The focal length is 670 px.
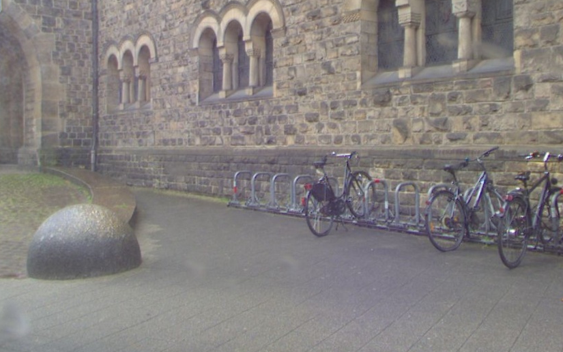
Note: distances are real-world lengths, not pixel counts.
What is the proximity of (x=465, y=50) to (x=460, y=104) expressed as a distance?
2.48ft

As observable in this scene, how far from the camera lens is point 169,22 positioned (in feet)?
53.9

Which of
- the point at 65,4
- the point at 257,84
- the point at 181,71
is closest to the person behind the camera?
the point at 257,84

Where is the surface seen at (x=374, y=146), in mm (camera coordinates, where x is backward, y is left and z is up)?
(-11059, -1510, 476)

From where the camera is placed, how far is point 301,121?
12.5 metres

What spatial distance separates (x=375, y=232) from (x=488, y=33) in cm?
323

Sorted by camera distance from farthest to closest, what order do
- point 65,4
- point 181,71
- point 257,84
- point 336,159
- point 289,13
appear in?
point 65,4 > point 181,71 > point 257,84 > point 289,13 > point 336,159

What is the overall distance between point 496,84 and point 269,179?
17.1ft

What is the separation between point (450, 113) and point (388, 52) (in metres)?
1.99

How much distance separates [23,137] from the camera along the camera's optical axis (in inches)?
910

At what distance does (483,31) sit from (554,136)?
2051 millimetres

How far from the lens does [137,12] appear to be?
705 inches

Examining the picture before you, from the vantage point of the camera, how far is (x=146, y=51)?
1788cm

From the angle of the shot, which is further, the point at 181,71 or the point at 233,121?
the point at 181,71

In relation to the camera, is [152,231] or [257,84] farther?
[257,84]

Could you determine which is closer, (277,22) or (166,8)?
(277,22)

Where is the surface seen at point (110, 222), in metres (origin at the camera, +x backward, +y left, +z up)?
(-7.50, 1.93, -0.50)

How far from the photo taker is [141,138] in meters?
17.8

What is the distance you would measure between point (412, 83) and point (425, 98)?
0.32 m

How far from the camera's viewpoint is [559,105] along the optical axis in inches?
334

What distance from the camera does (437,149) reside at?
9.98 m

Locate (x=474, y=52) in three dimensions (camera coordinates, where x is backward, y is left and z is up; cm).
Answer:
(-979, -279, 173)

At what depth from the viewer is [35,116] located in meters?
19.7
